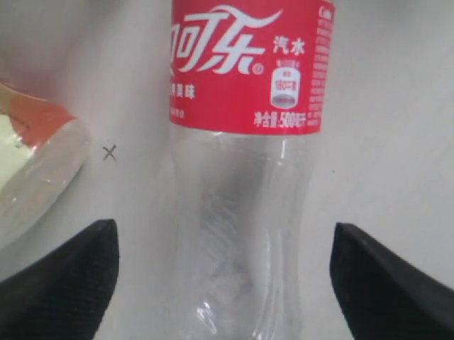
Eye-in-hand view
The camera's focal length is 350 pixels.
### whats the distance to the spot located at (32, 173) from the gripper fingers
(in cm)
7.9 cm.

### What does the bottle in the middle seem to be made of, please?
It seems to be made of clear plastic.

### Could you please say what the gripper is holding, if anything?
Nothing, it appears empty.

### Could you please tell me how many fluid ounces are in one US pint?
16 US fluid ounces

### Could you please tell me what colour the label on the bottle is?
The label is red with white lettering.

